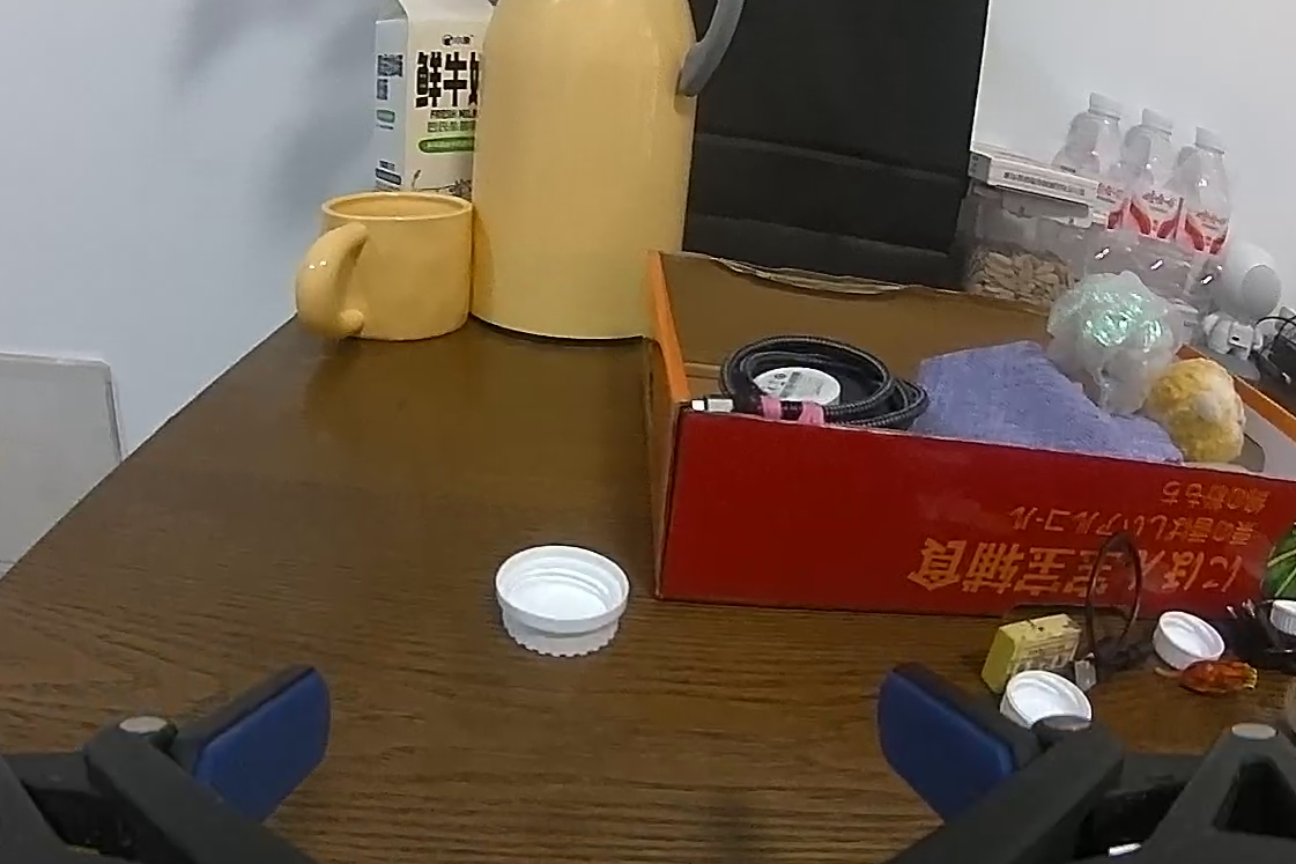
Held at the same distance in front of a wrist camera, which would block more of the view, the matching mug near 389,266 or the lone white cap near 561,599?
The matching mug.
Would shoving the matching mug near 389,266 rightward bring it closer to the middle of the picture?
Yes.
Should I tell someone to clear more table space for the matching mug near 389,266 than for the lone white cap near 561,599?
Yes.
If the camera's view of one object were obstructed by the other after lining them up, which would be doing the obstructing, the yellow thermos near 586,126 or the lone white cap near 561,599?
The lone white cap.
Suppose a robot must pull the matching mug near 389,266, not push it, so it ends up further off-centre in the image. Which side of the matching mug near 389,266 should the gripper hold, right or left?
Left.
